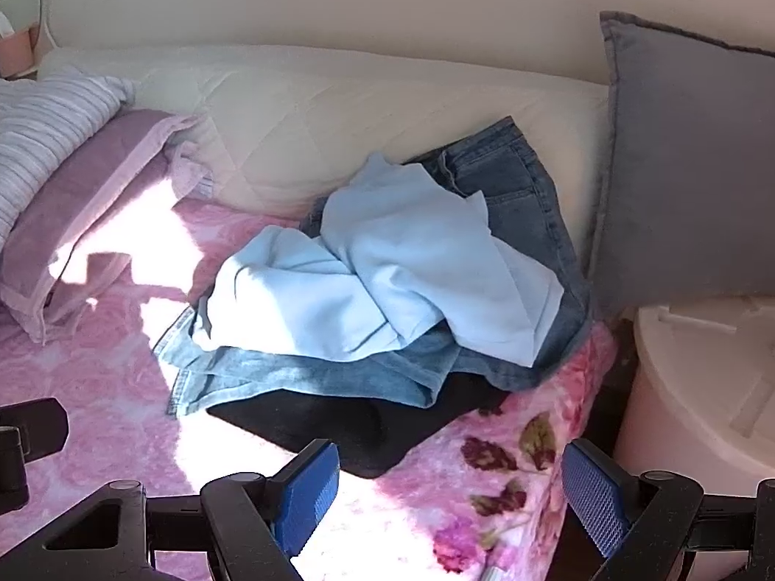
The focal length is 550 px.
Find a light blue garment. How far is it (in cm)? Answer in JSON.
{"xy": [403, 255], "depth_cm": 59.5}
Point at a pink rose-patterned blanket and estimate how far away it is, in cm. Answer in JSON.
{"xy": [465, 517], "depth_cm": 53.2}
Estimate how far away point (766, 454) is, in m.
0.58
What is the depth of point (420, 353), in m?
0.59
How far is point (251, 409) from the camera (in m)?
0.61
